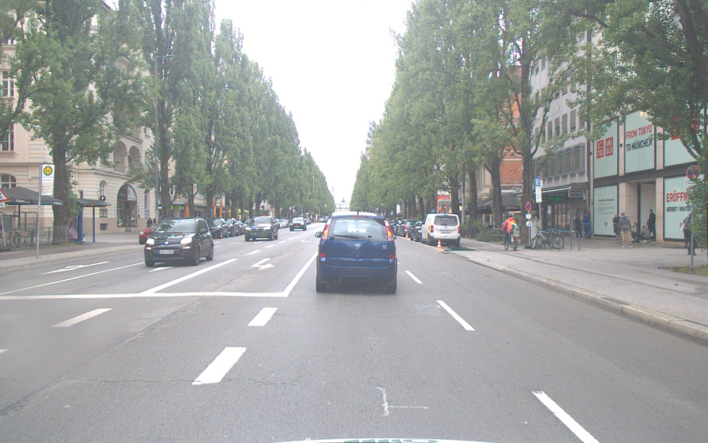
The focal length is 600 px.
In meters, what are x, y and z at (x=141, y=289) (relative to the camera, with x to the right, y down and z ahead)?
(-4.70, 1.48, 12.83)

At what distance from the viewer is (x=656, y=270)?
56.6 ft

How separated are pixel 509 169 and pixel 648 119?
49.0m

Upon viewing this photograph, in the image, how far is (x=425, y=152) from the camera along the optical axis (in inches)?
2327

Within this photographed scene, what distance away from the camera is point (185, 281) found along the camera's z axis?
14.3 metres

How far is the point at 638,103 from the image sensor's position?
1732 cm

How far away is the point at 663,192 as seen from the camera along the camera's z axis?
32764mm

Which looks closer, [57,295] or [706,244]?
[57,295]

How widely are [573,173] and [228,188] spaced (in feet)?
143

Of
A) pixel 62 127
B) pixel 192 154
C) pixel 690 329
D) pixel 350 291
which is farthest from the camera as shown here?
pixel 192 154

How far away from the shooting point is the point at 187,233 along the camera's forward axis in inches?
771

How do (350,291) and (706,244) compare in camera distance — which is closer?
(350,291)

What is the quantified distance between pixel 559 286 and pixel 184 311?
8.56 meters

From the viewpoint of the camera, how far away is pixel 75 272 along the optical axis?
17.8 metres

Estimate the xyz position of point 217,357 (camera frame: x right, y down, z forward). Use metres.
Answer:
(-1.59, 1.48, 6.61)

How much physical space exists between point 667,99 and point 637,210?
22.3m

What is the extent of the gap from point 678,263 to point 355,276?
13.8 meters

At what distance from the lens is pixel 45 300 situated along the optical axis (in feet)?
37.0

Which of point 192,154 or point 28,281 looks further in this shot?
point 192,154

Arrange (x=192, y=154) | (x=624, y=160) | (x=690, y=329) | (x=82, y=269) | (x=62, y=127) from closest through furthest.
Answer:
(x=690, y=329) → (x=82, y=269) → (x=62, y=127) → (x=624, y=160) → (x=192, y=154)

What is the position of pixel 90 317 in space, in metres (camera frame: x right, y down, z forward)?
(-4.14, 1.45, 9.15)

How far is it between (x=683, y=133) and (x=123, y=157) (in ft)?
179

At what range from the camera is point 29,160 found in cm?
4641
